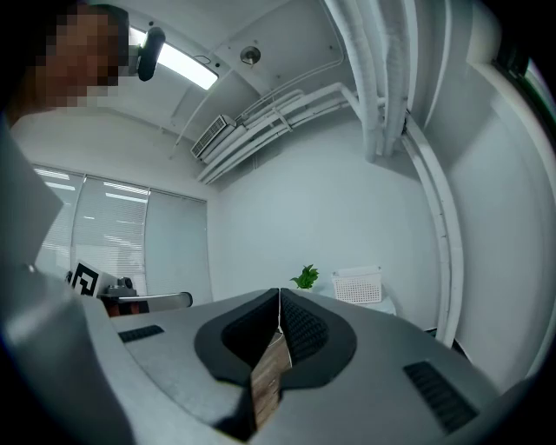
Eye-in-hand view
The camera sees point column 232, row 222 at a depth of 2.366 m.
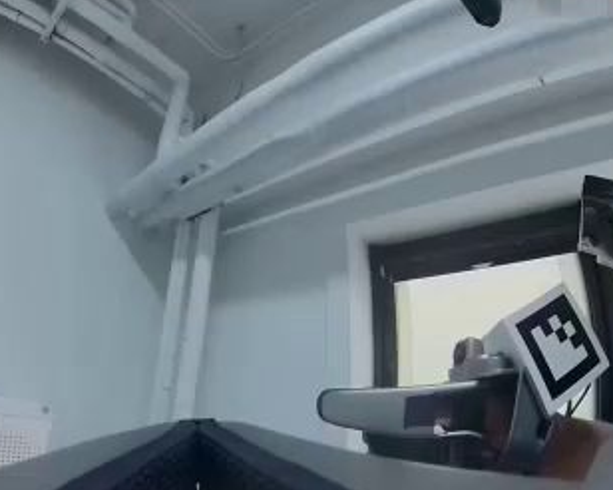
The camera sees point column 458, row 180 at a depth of 1.153 m.
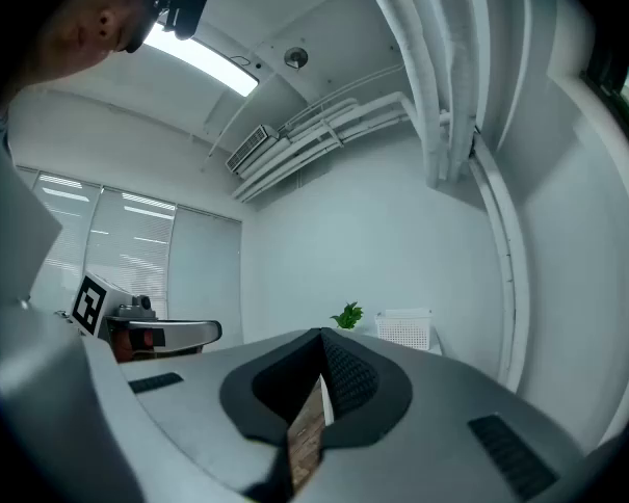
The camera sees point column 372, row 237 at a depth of 1.511 m.
